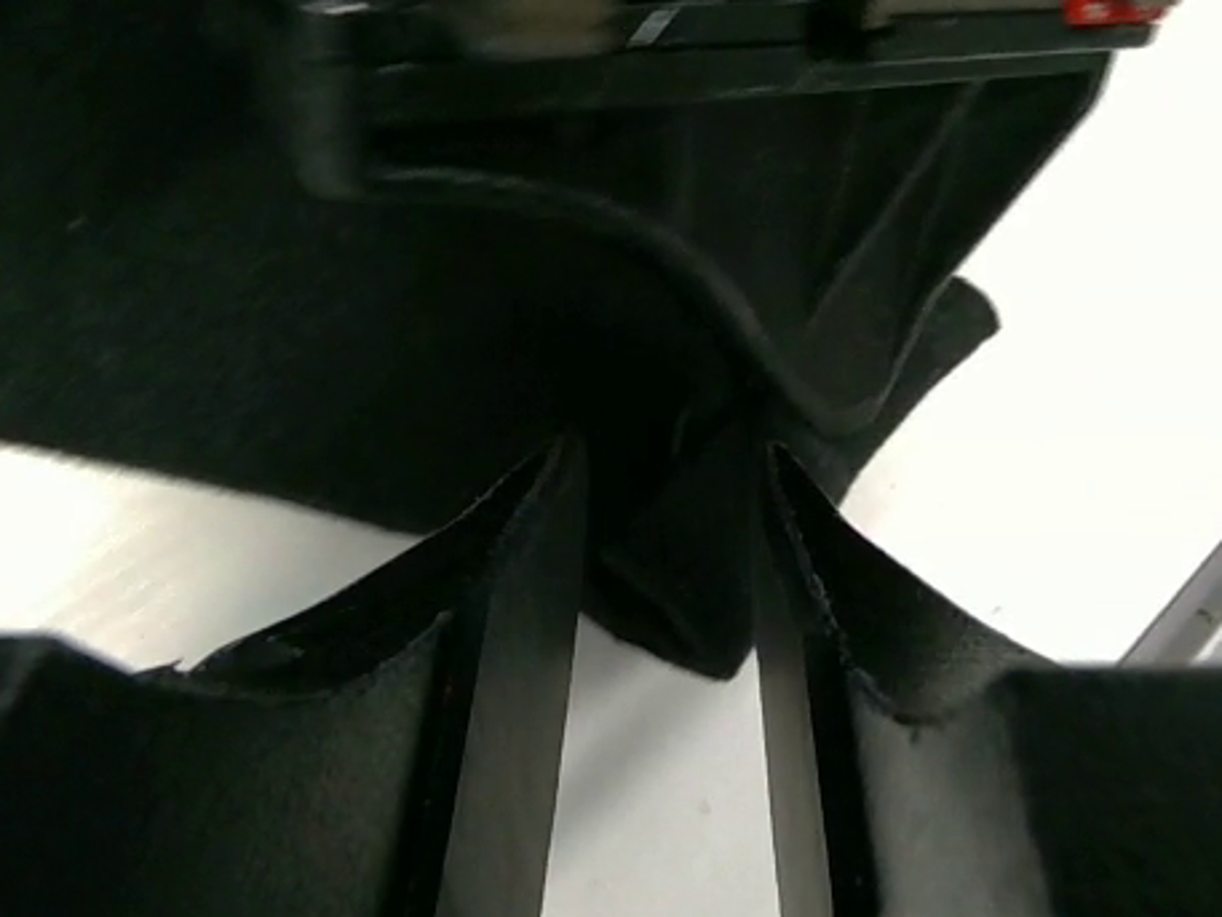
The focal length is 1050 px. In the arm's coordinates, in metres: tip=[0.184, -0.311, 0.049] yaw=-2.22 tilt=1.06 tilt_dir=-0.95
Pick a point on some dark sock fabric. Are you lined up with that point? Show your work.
Dark sock fabric: at (102, 274)
Going straight down, the gripper lands at: (575, 455)
Error right in the image ≈ -0.074 m
Error up in the image ≈ 0.026 m
Image right, in the arm's axes = (cos(yaw), sin(yaw)) = (cos(-2.22), sin(-2.22)) = (-0.605, -0.797)
Image up, in the arm's axes = (-sin(yaw), cos(yaw)) = (0.797, -0.605)
Move = error right × image right + error up × image up = -0.074 × (-0.605, -0.797) + 0.026 × (0.797, -0.605) = (0.065, 0.043) m
Goal = tip + move = (0.184, -0.311) + (0.065, 0.043) = (0.249, -0.268) m
Length of the move = √(0.065² + 0.043²) = 0.078 m
Lined up (within 0.02 m)? 0.078 ≥ 0.02, so no
